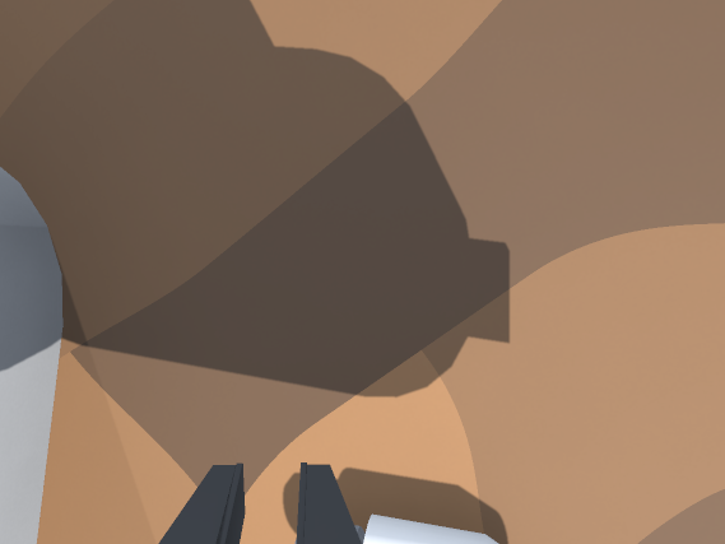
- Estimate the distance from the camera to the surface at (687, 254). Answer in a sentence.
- I'd say 11.4 centimeters.
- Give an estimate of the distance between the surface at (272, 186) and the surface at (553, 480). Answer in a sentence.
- That's roughly 8.3 centimeters.
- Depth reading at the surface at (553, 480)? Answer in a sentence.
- That's 12.0 centimeters.
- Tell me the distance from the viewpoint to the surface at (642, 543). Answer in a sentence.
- Its depth is about 11.7 centimeters.
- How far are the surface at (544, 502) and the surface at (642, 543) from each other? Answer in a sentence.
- It comes to 1.9 centimeters.
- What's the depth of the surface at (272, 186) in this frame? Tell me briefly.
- Roughly 12.8 centimeters from the viewpoint.
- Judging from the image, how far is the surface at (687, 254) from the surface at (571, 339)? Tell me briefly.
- About 2.6 centimeters, straight-line.
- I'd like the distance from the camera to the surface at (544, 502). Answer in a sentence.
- That's 12.0 centimeters.
